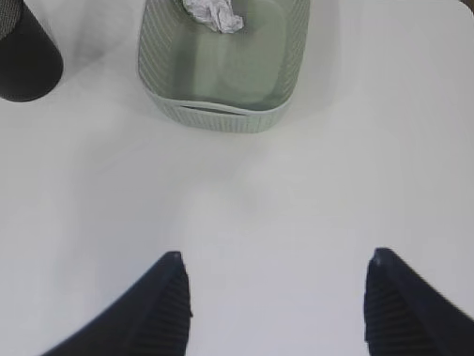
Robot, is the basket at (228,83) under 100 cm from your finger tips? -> yes
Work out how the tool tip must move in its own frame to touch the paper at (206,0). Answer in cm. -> 6 cm left, 3 cm up and 42 cm forward
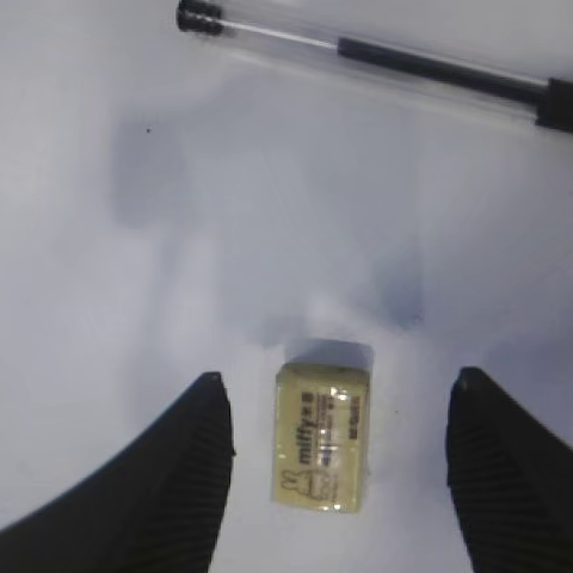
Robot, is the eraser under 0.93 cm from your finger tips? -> no
